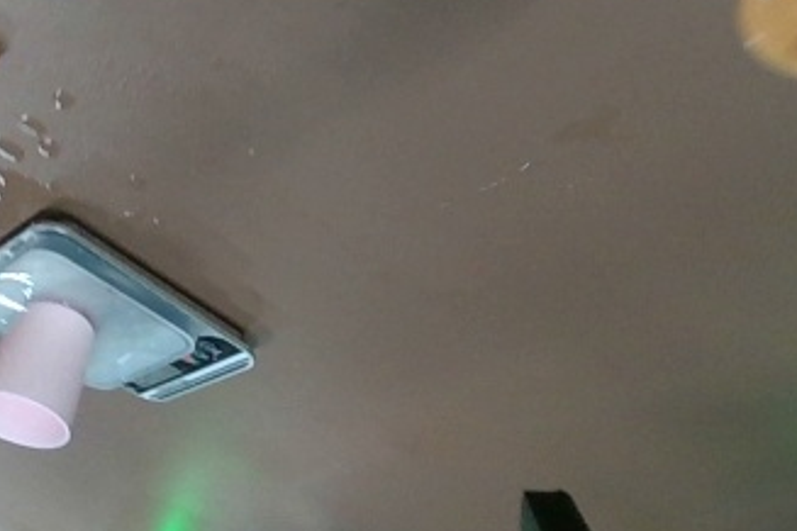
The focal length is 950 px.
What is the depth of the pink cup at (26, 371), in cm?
65.1
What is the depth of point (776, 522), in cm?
81.2
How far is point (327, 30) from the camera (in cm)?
50.1
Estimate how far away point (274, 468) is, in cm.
92.9
